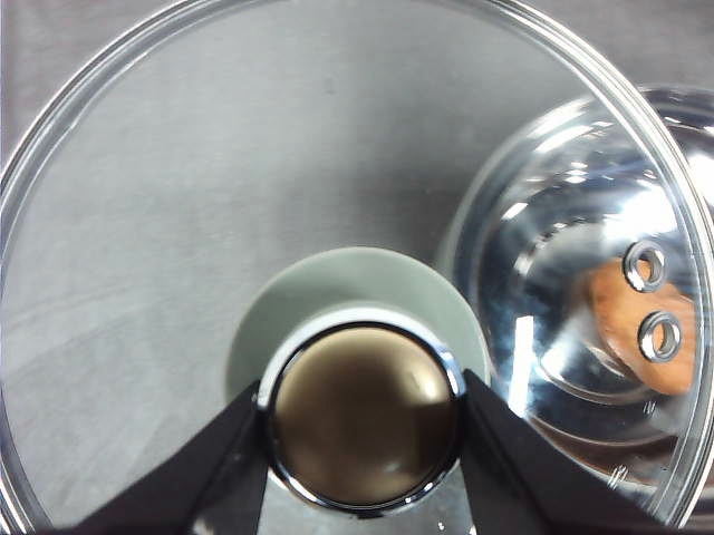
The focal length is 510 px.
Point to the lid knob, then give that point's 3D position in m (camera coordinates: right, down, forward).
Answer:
[363,416], at (-0.002, 0.030, 0.102)

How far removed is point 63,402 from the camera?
44.2cm

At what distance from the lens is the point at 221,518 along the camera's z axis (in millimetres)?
87

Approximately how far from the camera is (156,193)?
1.538ft

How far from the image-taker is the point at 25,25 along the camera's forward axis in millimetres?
516

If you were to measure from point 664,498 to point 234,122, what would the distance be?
0.434 meters

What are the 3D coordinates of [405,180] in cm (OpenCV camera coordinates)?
(3.0, -7.7, 44.7)

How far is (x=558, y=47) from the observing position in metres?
0.157

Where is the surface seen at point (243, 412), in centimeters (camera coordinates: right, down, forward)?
(-2.6, 3.0, 10.3)

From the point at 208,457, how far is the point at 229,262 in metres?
0.380

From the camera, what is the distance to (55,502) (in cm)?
42.7

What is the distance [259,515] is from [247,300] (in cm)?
34.7

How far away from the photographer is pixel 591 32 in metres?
0.453

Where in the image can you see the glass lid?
(202,190)

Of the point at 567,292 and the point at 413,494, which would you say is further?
the point at 567,292

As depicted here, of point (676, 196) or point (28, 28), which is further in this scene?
point (28, 28)

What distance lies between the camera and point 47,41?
0.509 metres

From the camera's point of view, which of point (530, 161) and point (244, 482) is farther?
point (530, 161)
